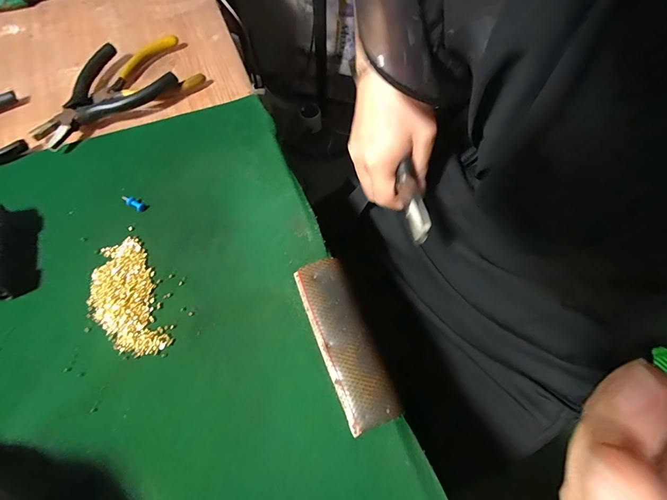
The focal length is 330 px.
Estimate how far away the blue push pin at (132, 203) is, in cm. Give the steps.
Edge pixels: (122, 196), (146, 210)
True span: about 2.3 cm
Apparent span = sqrt((146 - 122)^2 + (210 - 196)^2) = 28 px
Depth = focal length * true span / apparent span = 330 * 2.3 / 28 = 27.1 cm
